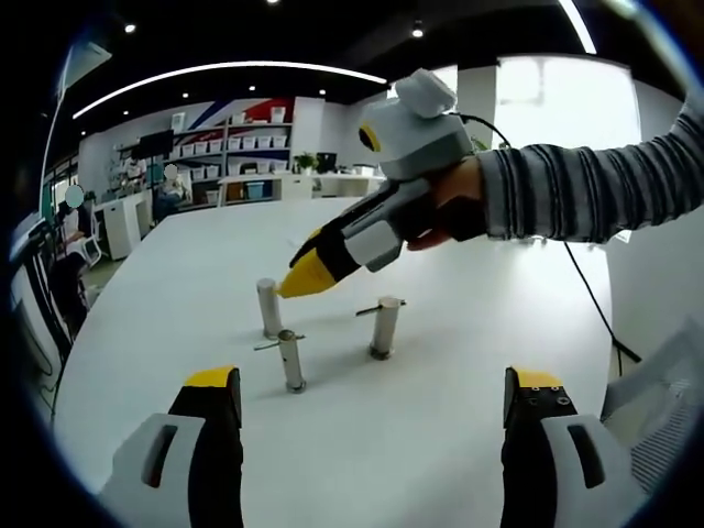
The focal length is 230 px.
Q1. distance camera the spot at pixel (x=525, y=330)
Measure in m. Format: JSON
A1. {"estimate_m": 0.272}

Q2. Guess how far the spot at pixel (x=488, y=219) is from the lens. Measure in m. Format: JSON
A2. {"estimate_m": 0.150}

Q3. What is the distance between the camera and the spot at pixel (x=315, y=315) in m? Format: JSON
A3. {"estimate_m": 0.278}

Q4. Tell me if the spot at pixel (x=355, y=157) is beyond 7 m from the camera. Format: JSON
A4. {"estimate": false}

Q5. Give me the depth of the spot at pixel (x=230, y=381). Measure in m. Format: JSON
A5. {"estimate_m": 0.080}

